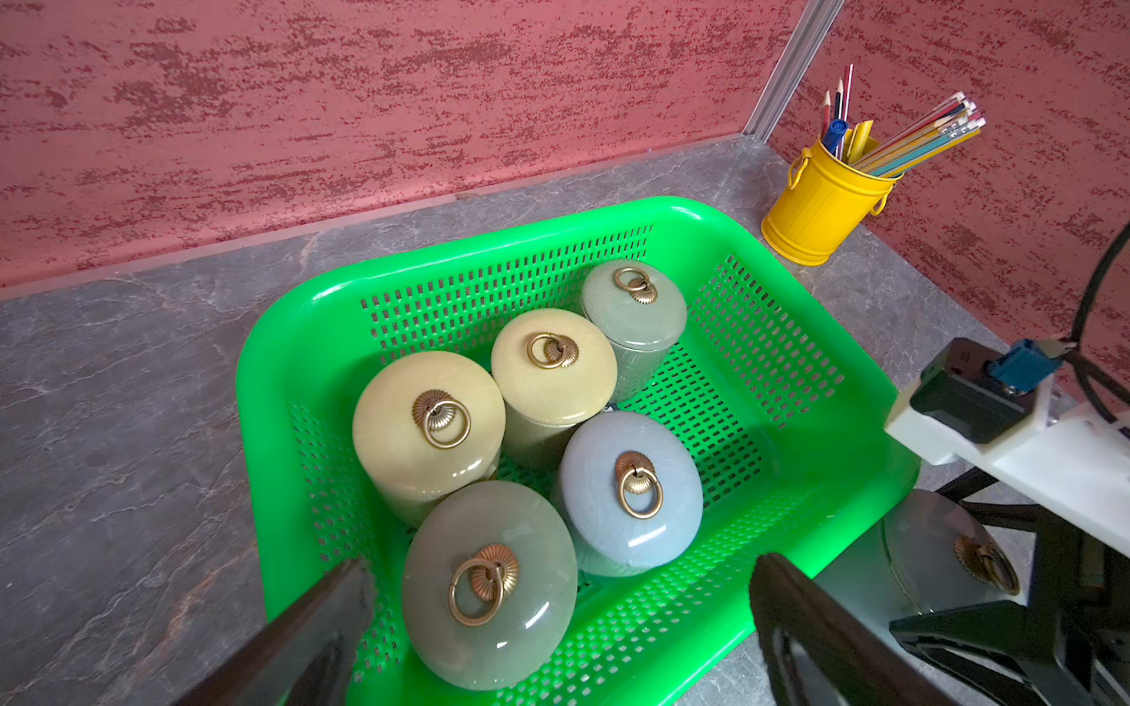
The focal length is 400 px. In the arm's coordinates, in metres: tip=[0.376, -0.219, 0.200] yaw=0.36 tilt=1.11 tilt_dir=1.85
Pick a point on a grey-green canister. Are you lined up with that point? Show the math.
Grey-green canister: pixel (488, 585)
Where the gripper would land, going straight down: (523, 614)
Gap right in the image ≈ -0.016 m
Gap up in the image ≈ 0.009 m
Image right, in the arm's axes = (cos(yaw), sin(yaw)) = (cos(0.36), sin(0.36)) = (0.936, 0.352)
Image up, in the arm's axes = (-sin(yaw), cos(yaw)) = (-0.352, 0.936)
Move = gap right × image right + gap up × image up = -0.016 × (0.936, 0.352) + 0.009 × (-0.352, 0.936) = (-0.018, 0.003) m
Target = tip + move = (0.376, -0.219) + (-0.018, 0.003) = (0.358, -0.216) m
Distance to move = √((-0.018)² + 0.003²) = 0.018 m
Lined up (within 0.02 m)? 0.018 < 0.02, so yes
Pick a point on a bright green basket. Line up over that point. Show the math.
Bright green basket: pixel (465, 244)
Where the gripper would land, going straight down: (523, 614)
Gap right in the image ≈ -0.053 m
Gap up in the image ≈ 0.207 m
Image right, in the arm's axes = (cos(yaw), sin(yaw)) = (cos(0.36), sin(0.36)) = (0.936, 0.352)
Image up, in the arm's axes = (-sin(yaw), cos(yaw)) = (-0.352, 0.936)
Move = gap right × image right + gap up × image up = -0.053 × (0.936, 0.352) + 0.207 × (-0.352, 0.936) = (-0.122, 0.175) m
Target = tip + move = (0.376, -0.219) + (-0.122, 0.175) = (0.254, -0.044) m
Distance to move = √((-0.122)² + 0.175²) = 0.213 m
Already lined up (within 0.02 m)? 0.213 ≥ 0.02, so no
